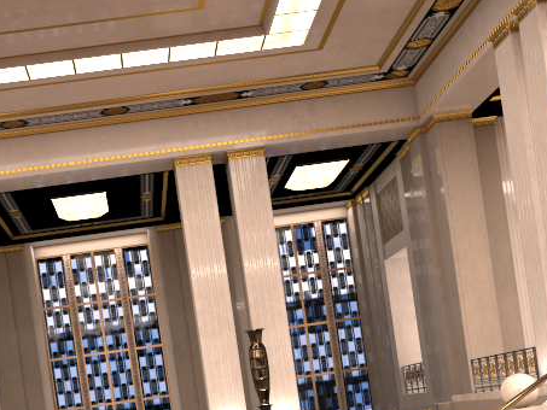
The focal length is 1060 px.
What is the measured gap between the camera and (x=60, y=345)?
27.2 m

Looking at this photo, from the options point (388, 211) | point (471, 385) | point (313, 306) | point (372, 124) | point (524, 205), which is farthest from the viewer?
point (313, 306)

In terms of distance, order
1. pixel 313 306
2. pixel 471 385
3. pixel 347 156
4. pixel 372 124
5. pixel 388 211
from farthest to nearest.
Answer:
pixel 313 306
pixel 388 211
pixel 347 156
pixel 372 124
pixel 471 385

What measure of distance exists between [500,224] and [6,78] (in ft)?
32.1

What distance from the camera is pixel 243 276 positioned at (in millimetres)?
21025

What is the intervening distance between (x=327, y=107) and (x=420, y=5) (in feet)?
12.9

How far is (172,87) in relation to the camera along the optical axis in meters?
19.9

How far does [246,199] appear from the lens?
21.0m

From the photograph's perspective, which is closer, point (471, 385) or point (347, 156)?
point (471, 385)

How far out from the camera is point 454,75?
757 inches

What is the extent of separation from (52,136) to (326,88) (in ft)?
17.4

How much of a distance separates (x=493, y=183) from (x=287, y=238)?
7955 mm

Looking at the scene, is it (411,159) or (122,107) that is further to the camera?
(411,159)

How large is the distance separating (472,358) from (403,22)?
20.3 feet

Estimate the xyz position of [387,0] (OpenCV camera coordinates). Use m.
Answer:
(1.71, -3.06, 17.58)

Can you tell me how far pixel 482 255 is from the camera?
2058cm

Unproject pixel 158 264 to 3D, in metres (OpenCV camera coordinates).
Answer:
(-2.92, 1.49, 27.35)

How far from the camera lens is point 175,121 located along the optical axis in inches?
825

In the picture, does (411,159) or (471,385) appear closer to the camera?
(471,385)

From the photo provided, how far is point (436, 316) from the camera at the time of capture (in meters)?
21.4

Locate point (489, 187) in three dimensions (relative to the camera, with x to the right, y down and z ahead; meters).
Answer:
(4.18, -0.29, 21.60)

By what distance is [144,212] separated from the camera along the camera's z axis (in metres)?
26.4

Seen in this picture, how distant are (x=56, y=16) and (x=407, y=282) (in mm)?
12510
